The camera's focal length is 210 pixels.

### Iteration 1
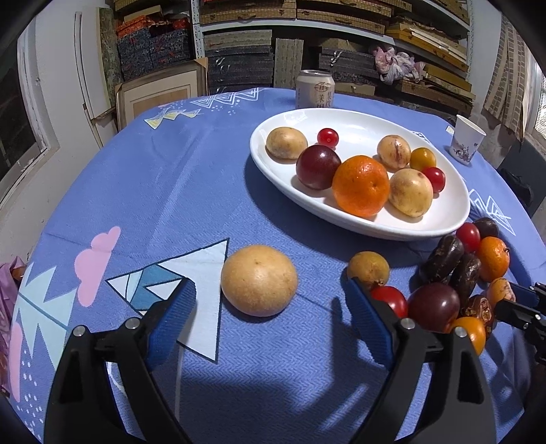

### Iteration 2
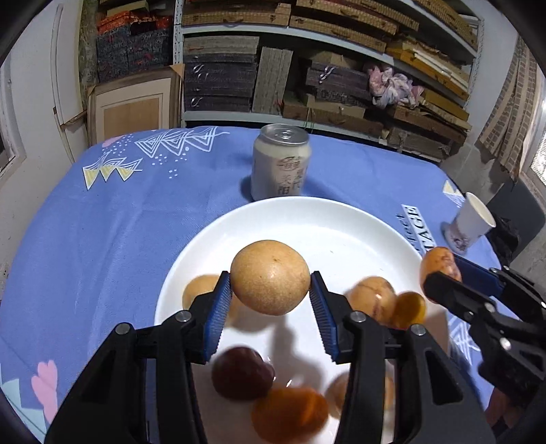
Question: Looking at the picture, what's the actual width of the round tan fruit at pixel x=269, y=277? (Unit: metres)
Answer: 0.043 m.

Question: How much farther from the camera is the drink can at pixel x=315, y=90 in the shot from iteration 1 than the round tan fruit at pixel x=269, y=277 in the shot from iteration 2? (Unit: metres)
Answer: 0.170 m.

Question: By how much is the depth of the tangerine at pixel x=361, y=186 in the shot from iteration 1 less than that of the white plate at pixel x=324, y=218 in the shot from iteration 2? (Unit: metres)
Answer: 0.086 m.

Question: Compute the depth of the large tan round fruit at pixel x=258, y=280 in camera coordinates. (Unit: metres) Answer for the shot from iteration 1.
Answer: 0.108 m.

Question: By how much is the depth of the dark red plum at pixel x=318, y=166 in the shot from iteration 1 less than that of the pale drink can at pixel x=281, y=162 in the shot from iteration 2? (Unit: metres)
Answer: 0.044 m.

